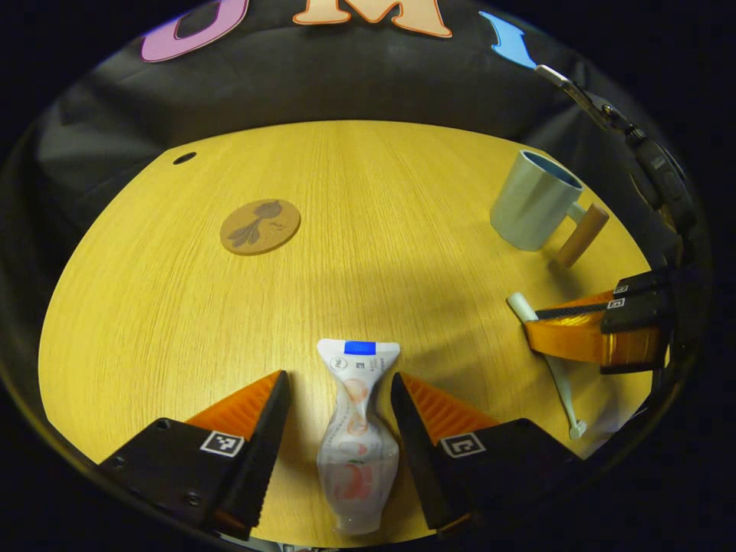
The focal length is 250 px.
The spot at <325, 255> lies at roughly 19.4 centimeters from the camera.
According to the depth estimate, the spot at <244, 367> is 13.5 centimeters from the camera.
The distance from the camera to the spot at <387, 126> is 41.1 centimeters.
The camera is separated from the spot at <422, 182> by 27.2 centimeters.
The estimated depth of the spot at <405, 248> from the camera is 20.4 centimeters.
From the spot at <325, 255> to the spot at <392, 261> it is 5.4 centimeters.
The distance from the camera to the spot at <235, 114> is 36.4 centimeters.
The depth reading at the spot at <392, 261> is 19.5 centimeters.
